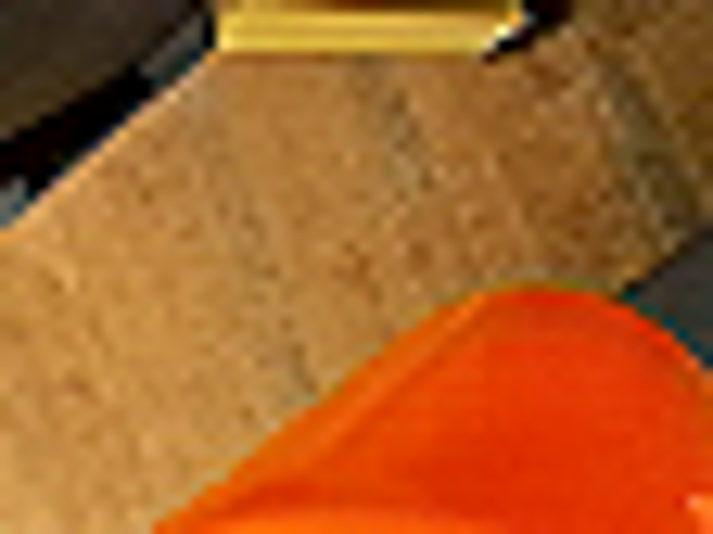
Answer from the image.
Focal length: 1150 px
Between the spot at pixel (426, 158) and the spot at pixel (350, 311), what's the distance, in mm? 238 millimeters.
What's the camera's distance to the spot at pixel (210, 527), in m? 0.106 meters.
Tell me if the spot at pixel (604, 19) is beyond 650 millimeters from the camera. Yes.
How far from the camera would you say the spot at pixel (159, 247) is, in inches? 68.1 inches.
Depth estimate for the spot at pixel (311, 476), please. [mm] 111 millimeters.
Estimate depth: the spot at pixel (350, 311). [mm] 1412 millimeters.
